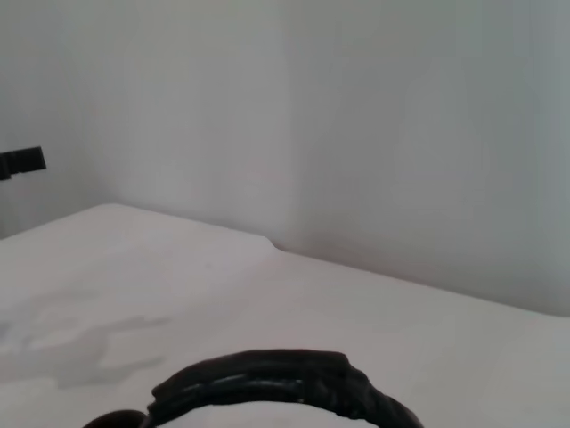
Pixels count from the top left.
Question: What depth does the camera see pixel (91, 241) at in centimetres? Round it. Return JSON.
Answer: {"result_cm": 81}

Question: Can you tell me whether pixel (96, 379) or pixel (292, 245) is closer to the camera? Return JSON.
Answer: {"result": "pixel (96, 379)"}

Question: Give the depth of pixel (1, 362) relative to the camera. Measure in centimetres. Round it. Return JSON.
Answer: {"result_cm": 51}

Question: From where this photo was taken, how far away is pixel (85, 324) in centimetres? Round it. Return JSON.
Answer: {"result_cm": 56}

Question: What's the straight distance from pixel (215, 139) over to pixel (85, 324) in centimetres? Round it. Return JSON.
Answer: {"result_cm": 30}

Question: Checking: how far is pixel (332, 318) from my camera right now in centimetres? Round it. Return JSON.
Answer: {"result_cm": 51}

